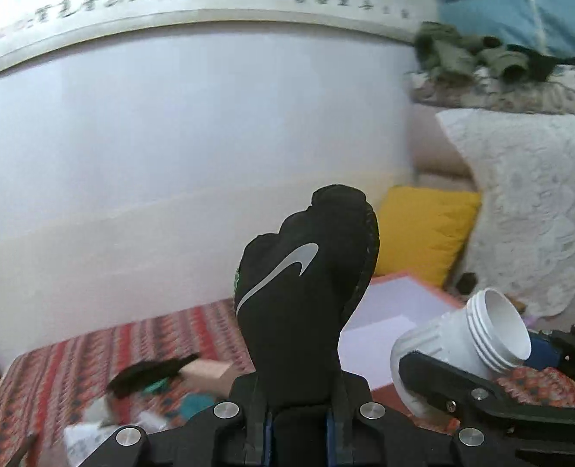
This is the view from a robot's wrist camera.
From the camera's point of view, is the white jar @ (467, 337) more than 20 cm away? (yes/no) no
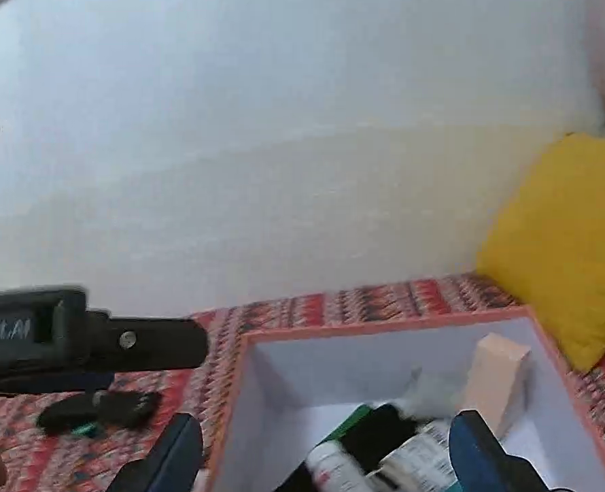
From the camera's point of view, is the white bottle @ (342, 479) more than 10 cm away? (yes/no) yes
